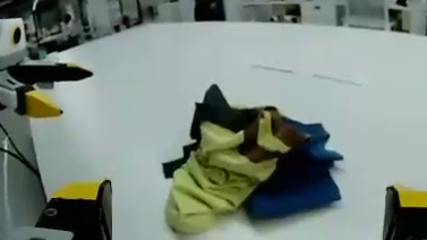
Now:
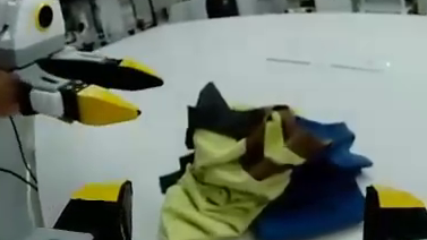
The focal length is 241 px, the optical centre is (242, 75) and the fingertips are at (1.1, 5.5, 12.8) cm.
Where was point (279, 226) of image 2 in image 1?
[267, 203]
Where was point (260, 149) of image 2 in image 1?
[255, 139]
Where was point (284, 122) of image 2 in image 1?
[273, 120]
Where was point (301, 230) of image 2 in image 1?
[285, 206]
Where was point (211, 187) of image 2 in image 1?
[213, 169]
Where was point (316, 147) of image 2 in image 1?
[299, 140]
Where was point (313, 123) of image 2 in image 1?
[296, 122]
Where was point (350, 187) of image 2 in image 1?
[324, 175]
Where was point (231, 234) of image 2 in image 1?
[229, 208]
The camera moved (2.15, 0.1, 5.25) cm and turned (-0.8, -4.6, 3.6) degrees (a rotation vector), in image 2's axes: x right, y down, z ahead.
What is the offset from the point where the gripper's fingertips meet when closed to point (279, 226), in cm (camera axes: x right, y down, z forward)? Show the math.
Same point in image 1: (267, 203)
Lens distortion: too large to triangulate
Depth by eye ≈ 16.5 cm
Right of the camera ≈ 3.0 cm
Down from the camera ≈ 12.2 cm
Offset = (right, down, depth) - fingertips = (3.0, 12.2, 16.5) - (1.1, 5.5, 12.8) = (1.9, 6.7, 3.7) cm
Is that point where the fingertips would close? no
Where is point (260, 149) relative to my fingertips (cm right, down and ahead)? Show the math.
Same point in image 1: (255, 139)
Lens distortion: small
Corrected for the turn = (255, 139) rotated by (0.8, 4.6, -3.6) degrees = (278, 134)
Disparity in x = 278 - 260 = 18 px
Pixels from centre = 278 - 242 = 36 px
Depth = (focal length · move right - pixels from centre · move ahead) / disparity = (241 · 2.15 - 36 · 5.25) / 18 = (518.15 - 189) / 18 = 329.15 / 18 = 18.3 cm
Right of the camera ≈ 1.4 cm
Down from the camera ≈ 5.8 cm
Offset = (right, down, depth) - fingertips = (1.4, 5.8, 18.3) - (1.1, 5.5, 12.8) = (0.3, 0.3, 5.5) cm
Is that point where the fingertips would close? no
